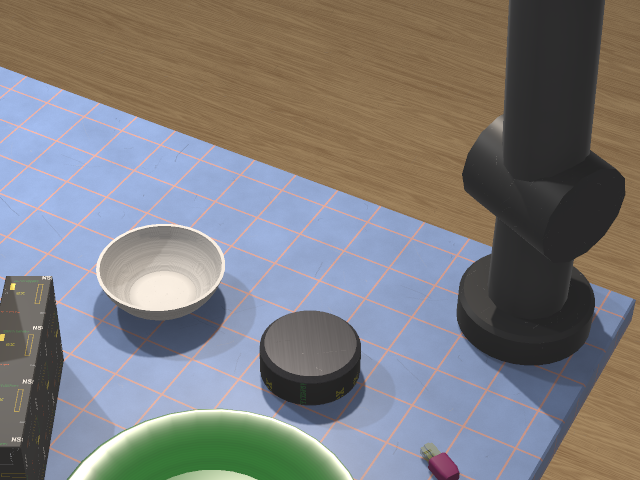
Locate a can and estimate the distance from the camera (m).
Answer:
[310, 357], 1.253 m

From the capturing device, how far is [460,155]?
295.8 cm

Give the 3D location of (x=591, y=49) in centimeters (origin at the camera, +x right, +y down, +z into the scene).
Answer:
(19.9, -14.0, 111.1)

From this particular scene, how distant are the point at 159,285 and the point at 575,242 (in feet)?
1.24

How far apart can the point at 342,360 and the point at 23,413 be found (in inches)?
10.78

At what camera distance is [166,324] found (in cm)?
132.8

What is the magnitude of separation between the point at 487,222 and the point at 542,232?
163.0cm

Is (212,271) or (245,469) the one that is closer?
(245,469)

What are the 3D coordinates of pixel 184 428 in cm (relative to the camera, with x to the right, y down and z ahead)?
(-10.9, 15.2, 121.9)

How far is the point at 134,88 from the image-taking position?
10.187 ft

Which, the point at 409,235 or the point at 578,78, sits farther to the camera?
the point at 409,235

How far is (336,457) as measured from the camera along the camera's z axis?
1.19 meters

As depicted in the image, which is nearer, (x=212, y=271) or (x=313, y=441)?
(x=313, y=441)

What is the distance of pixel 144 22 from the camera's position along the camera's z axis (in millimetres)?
3286

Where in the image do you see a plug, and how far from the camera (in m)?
(439, 463), 1.198 m

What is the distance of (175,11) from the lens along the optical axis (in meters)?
3.32

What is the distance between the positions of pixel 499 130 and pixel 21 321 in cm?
41.0

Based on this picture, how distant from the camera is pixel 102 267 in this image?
1334 millimetres

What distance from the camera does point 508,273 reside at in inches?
49.93
